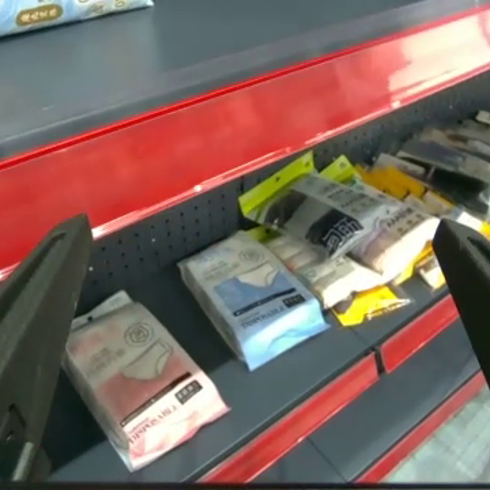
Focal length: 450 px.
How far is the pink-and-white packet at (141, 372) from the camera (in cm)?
49.9
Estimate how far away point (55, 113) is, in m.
0.168
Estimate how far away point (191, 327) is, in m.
0.595
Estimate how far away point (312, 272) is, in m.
0.608
